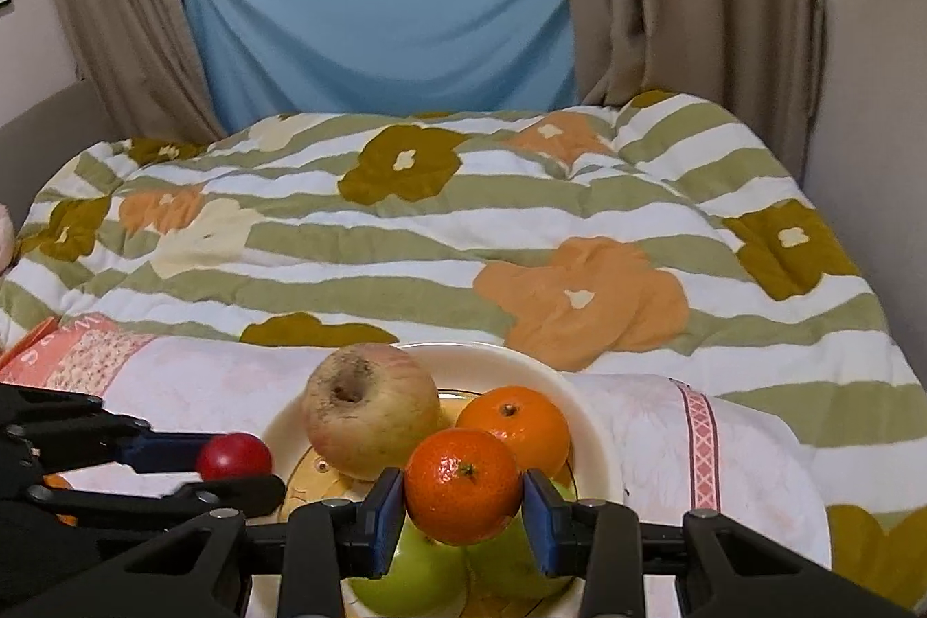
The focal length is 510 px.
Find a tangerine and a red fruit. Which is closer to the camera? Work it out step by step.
Tangerine: pixel (462, 485), depth ≈ 12.8 cm
Red fruit: pixel (233, 456), depth ≈ 19.5 cm
Depths: 12.8 < 19.5
Answer: tangerine
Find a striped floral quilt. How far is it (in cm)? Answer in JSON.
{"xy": [452, 224], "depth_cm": 78.0}
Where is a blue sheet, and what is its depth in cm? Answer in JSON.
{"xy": [376, 26], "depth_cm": 122.3}
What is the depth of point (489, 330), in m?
0.625
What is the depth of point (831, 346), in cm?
47.8
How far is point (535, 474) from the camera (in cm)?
13.7
